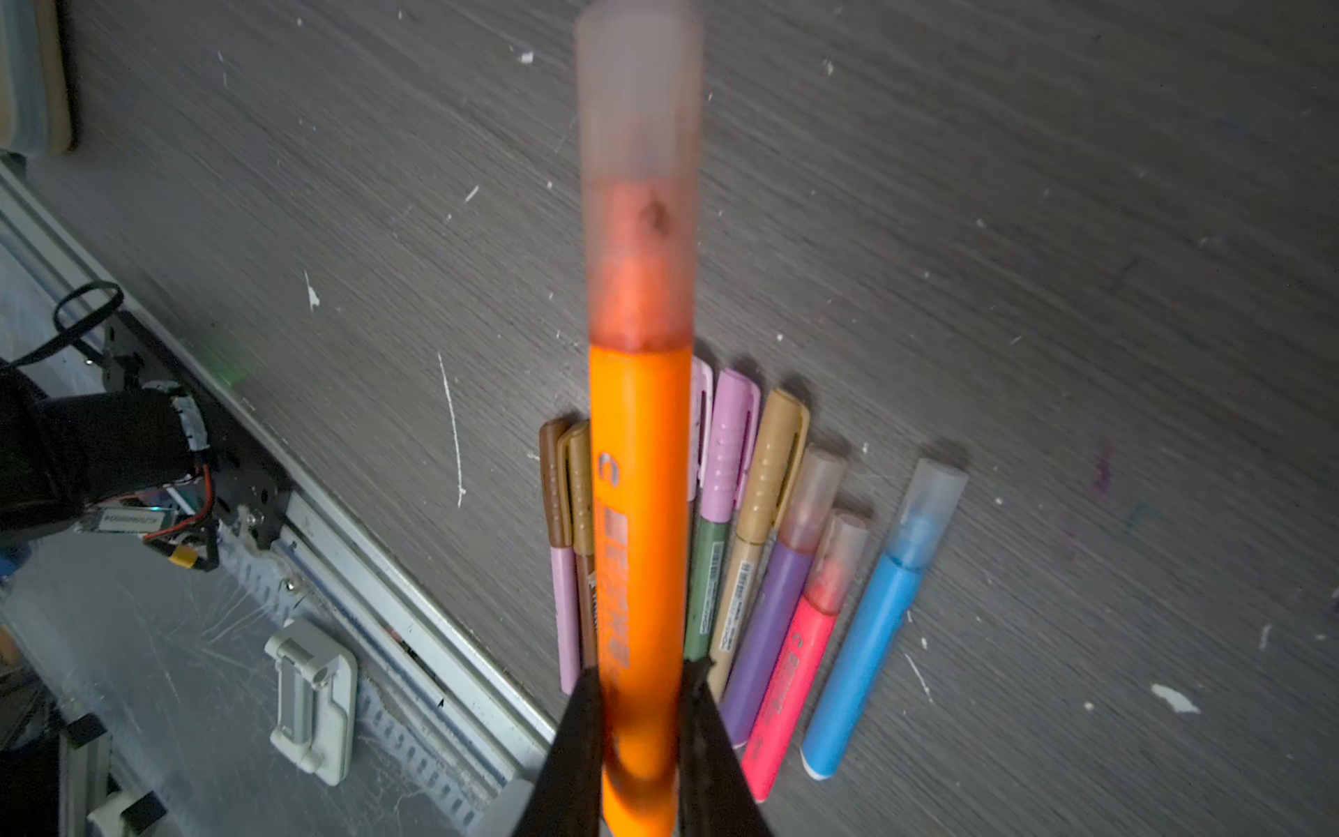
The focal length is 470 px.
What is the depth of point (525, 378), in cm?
22.7
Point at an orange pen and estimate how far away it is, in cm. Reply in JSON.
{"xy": [639, 42], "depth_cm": 5.0}
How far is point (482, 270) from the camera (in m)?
0.224
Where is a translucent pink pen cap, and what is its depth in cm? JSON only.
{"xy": [825, 466], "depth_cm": 17.0}
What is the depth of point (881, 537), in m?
0.179
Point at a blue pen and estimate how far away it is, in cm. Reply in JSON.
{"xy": [936, 480], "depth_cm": 15.8}
